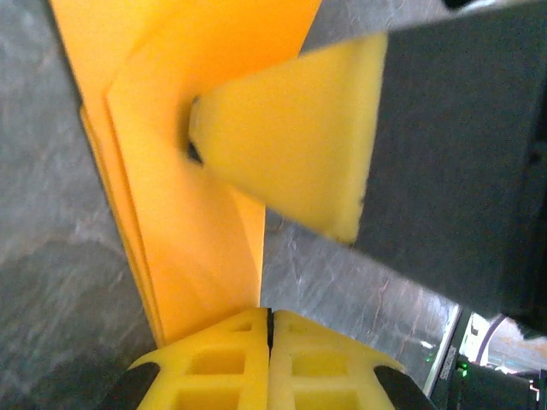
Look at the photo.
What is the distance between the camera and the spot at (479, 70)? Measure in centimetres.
5.4 centimetres.
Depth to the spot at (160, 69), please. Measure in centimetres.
Estimated at 6.7 centimetres.
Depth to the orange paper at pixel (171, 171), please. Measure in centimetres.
Roughly 7.1 centimetres from the viewpoint.
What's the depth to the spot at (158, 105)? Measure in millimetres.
The camera is 67 millimetres from the spot at (158, 105).
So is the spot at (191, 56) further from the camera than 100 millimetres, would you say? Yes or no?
no
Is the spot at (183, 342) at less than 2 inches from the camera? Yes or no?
no
